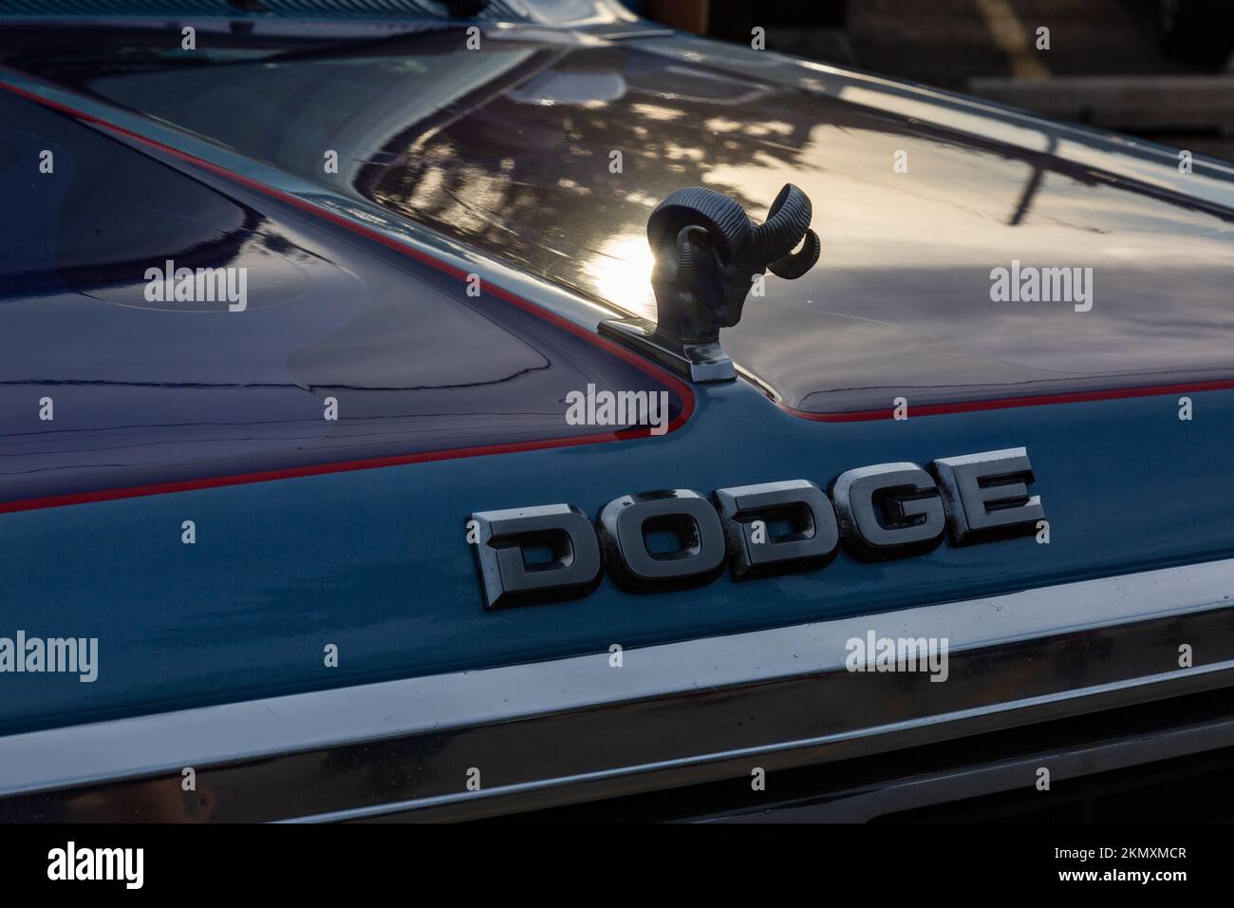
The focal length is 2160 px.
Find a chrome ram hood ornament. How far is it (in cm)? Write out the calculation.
Position in the image: (714, 274)
Opposite edges: (645, 353), (790, 183)
Size in the image = sqrt((790 - 645)^2 + (353 - 183)^2) = 223 px
True size ≈ 10.5 cm
Distance = focal length * true size / size in the image = 2160 * 10.5 / 223 = 101.7 cm
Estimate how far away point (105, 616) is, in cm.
89.1
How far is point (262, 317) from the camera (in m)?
0.998
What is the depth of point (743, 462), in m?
0.985
